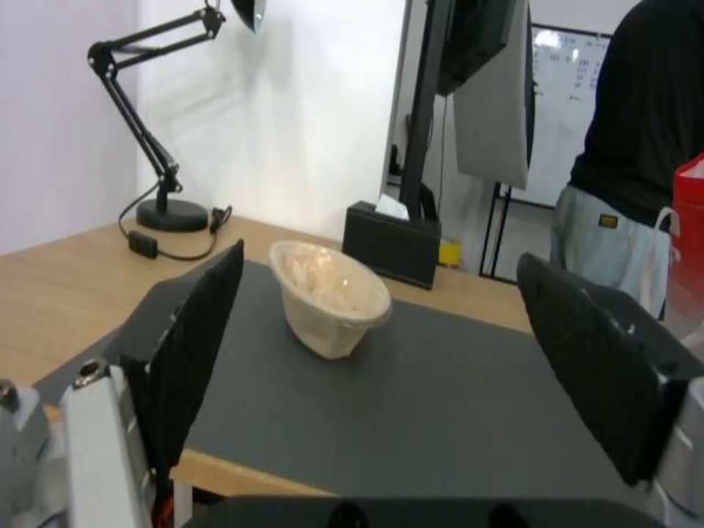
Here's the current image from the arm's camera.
Judging by depth only, is the point at (678,273) nearer to the viewer than the point at (119,167)?
A) Yes B) No
=> A) Yes
I'd like the distance from the camera to the point at (397,287).
A) 72 cm B) 335 cm C) 155 cm D) 33 cm
=> A) 72 cm
Which is further off, the point at (413,52) or the point at (518,24)?
A) the point at (413,52) B) the point at (518,24)
=> A) the point at (413,52)
How far into the scene is the point at (554,115), counting from the camera?
A) 380 cm B) 258 cm C) 562 cm
=> B) 258 cm
What's the z-distance of the point at (504,55) from the camera?
A) 63 cm B) 279 cm C) 170 cm D) 103 cm
=> C) 170 cm
In three-dimensional space, how far apart are the point at (119,167) and the point at (397,287)?
A) 160 cm B) 78 cm
=> B) 78 cm
How far is the point at (678,273) from the point at (413,52)?
A) 147 cm B) 84 cm C) 257 cm D) 449 cm
=> C) 257 cm
